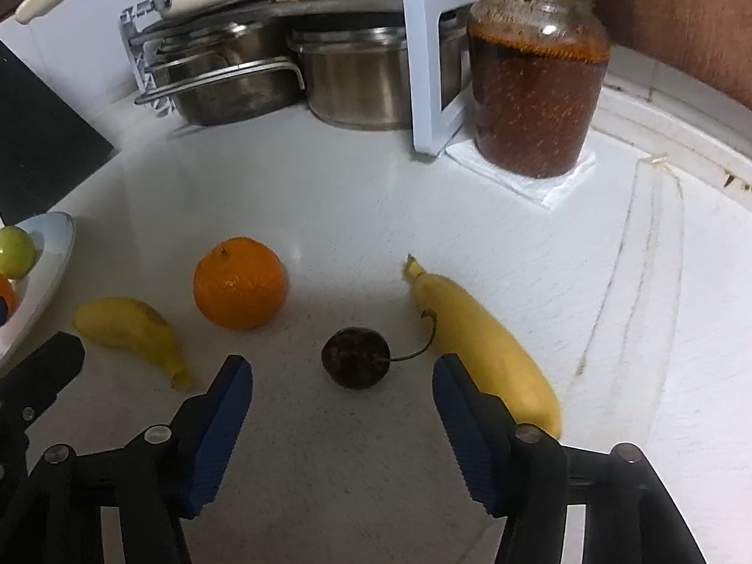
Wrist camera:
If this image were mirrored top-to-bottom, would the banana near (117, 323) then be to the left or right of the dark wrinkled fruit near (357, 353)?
Left

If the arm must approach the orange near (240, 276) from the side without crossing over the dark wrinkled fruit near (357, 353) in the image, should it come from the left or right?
Left

